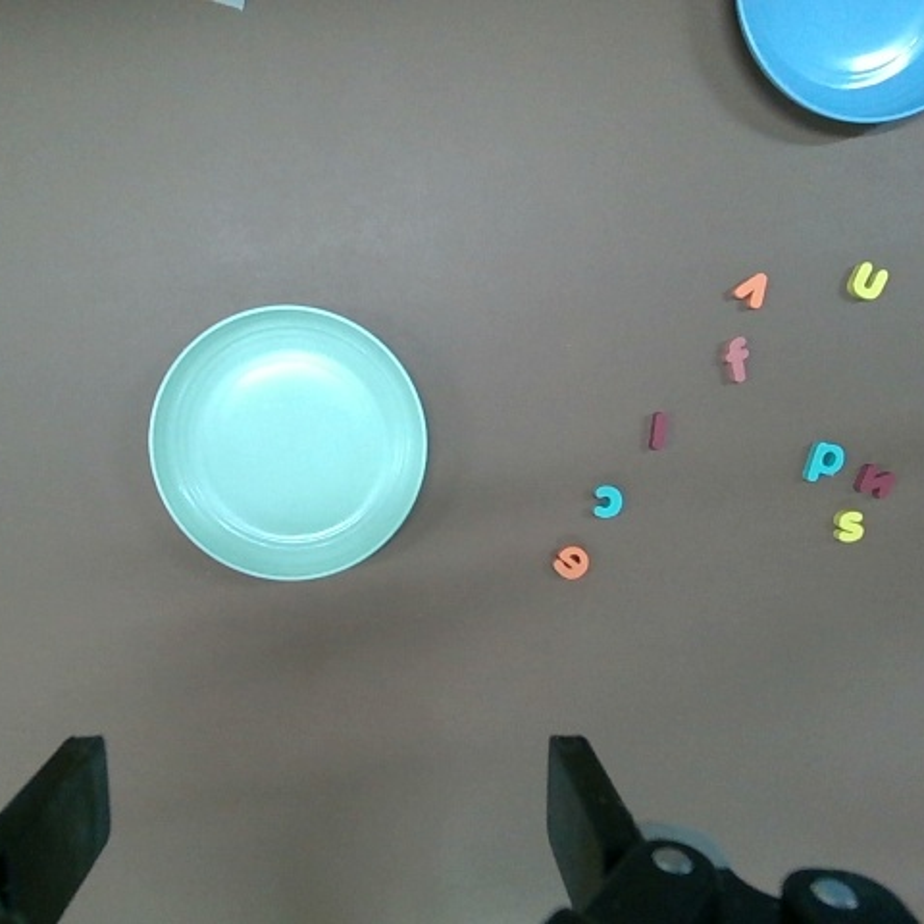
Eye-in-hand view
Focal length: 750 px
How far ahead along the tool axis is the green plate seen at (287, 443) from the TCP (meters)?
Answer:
Approx. 0.39 m.
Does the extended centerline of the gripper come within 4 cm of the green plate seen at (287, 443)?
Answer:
No.
